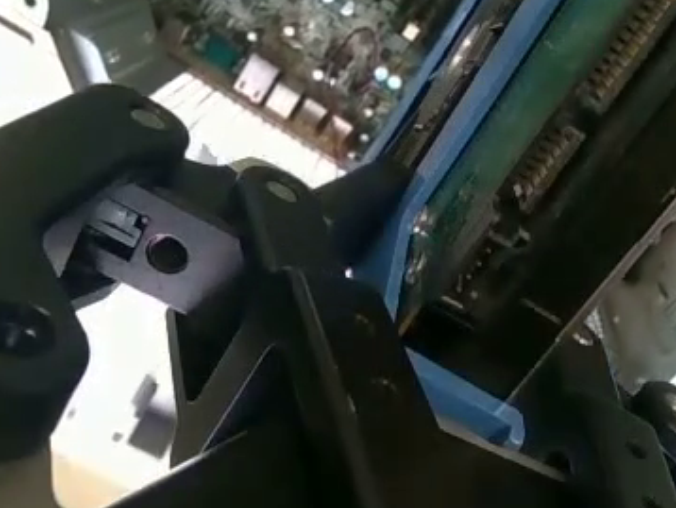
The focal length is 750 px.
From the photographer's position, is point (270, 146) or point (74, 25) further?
point (270, 146)

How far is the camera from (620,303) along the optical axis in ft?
1.374

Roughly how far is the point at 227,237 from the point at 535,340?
0.177 ft

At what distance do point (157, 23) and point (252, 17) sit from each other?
0.173ft

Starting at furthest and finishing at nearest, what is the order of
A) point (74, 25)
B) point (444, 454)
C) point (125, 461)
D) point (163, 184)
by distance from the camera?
point (125, 461), point (74, 25), point (163, 184), point (444, 454)

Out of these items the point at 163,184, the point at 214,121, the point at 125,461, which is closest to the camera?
the point at 163,184

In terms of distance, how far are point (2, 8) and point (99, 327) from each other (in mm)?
323

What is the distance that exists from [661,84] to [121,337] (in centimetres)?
52.9

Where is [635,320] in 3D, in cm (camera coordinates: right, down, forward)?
(16.2, 3.6, 39.5)

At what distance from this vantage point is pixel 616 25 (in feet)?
0.359

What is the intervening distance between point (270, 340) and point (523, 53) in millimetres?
72

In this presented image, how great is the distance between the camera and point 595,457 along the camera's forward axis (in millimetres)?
93

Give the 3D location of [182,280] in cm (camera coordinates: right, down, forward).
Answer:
(-2.2, 0.4, 10.9)

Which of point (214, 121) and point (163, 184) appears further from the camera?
point (214, 121)

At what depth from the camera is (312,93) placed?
449 mm

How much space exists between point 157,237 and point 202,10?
1.199ft

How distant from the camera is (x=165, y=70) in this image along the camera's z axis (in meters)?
0.396

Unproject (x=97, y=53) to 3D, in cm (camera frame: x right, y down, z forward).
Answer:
(-10.1, -8.5, 32.4)

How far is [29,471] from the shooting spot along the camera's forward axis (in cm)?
7.3

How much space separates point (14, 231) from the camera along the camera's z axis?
0.084 meters

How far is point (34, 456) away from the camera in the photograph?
0.074m

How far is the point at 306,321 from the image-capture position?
8.8 centimetres

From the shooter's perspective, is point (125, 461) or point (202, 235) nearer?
point (202, 235)
